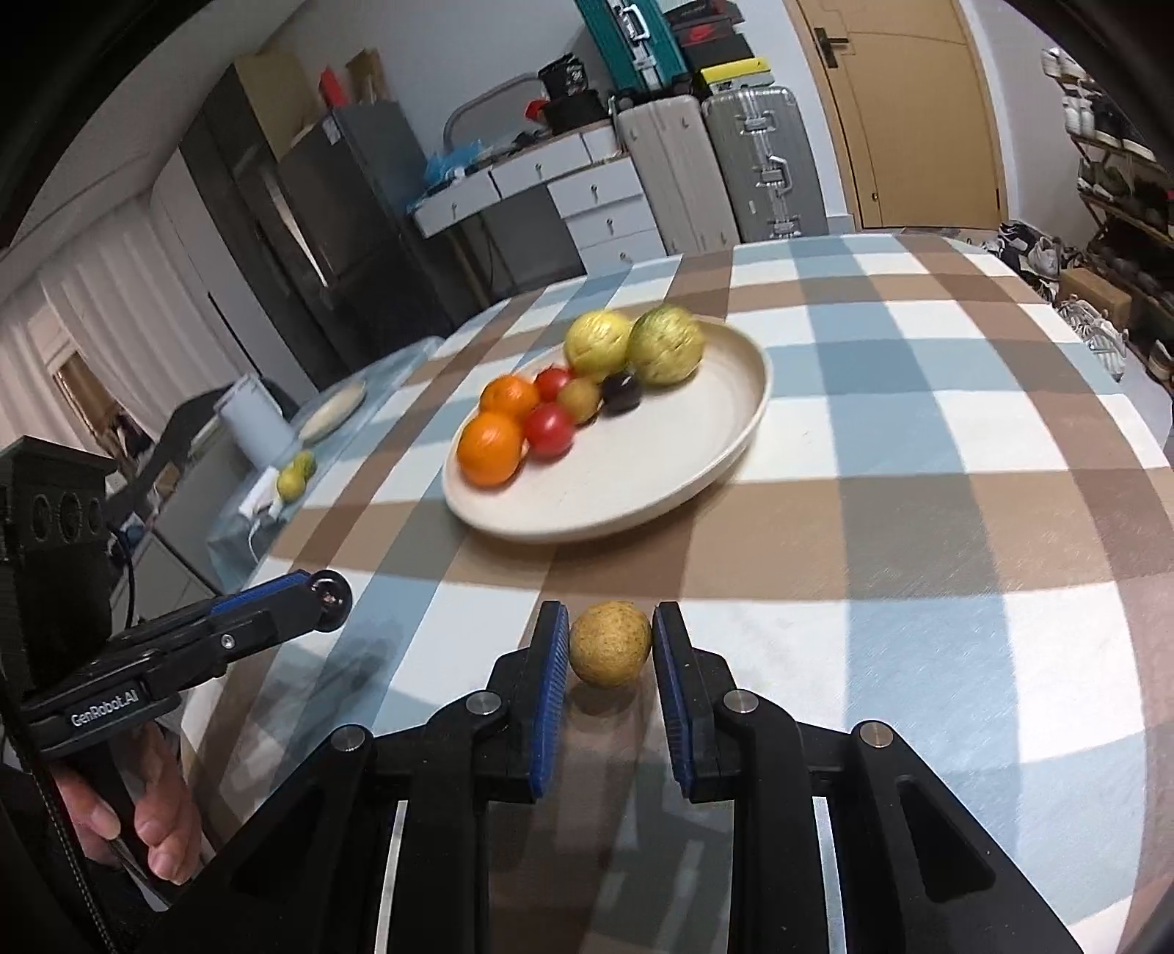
**If I poke the cream plate near (328, 419) on its left side, will it slide toward the centre of the photo?**
yes

**Is the claim 'the tomato near (548, 425) is nearer the camera than the yellow fruit near (613, 634)' true?**
no

